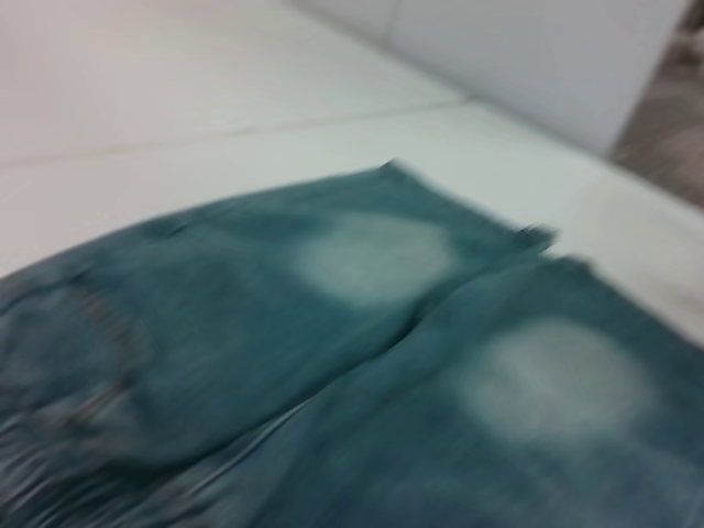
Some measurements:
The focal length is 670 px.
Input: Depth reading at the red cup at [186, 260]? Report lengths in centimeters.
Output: not in the image
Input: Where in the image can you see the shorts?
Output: [385, 364]
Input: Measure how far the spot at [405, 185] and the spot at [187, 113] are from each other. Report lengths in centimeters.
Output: 21.4
